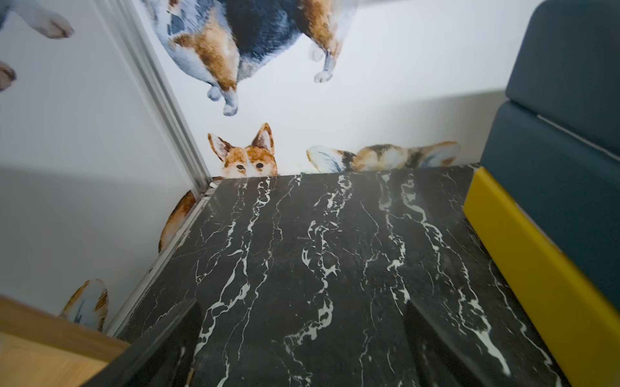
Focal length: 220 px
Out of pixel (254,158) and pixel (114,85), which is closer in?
It looks like pixel (114,85) is nearer.
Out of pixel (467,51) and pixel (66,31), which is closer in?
It looks like pixel (66,31) is nearer.
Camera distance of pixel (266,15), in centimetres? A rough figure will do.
Close to 33 centimeters.
